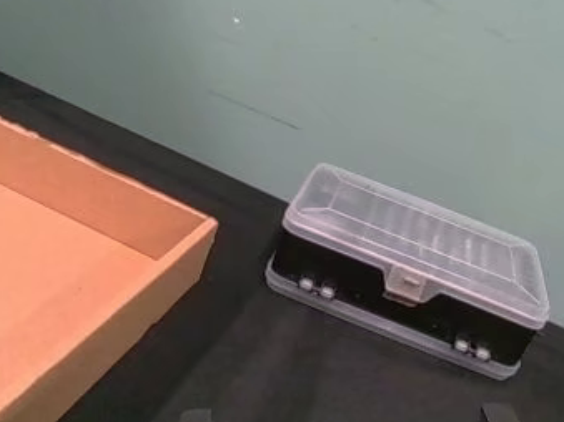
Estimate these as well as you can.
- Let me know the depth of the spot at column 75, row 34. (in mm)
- Roughly 808 millimeters.
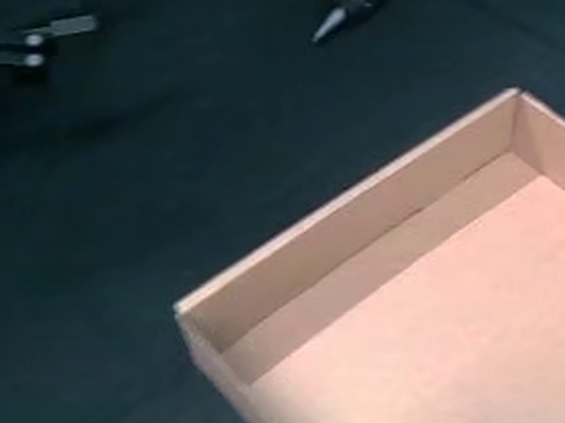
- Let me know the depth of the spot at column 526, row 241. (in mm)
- Roughly 384 millimeters.
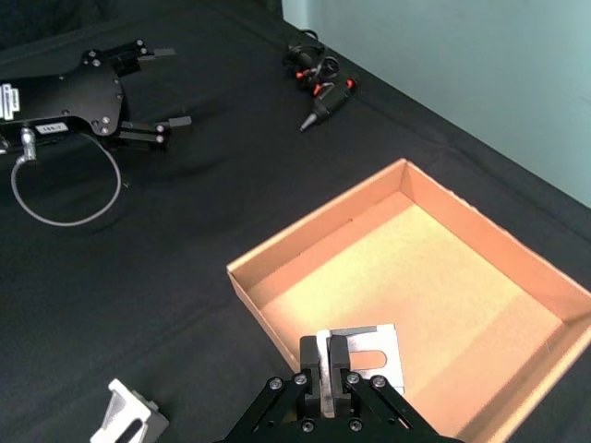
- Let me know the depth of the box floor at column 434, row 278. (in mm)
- Roughly 319 millimeters.
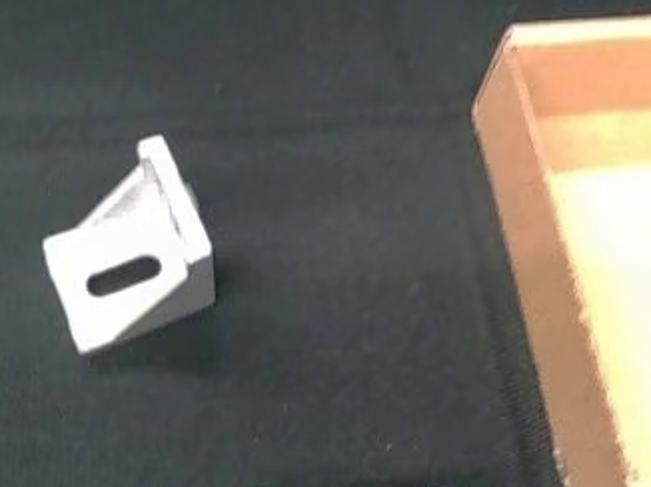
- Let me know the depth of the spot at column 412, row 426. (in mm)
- Roughly 218 millimeters.
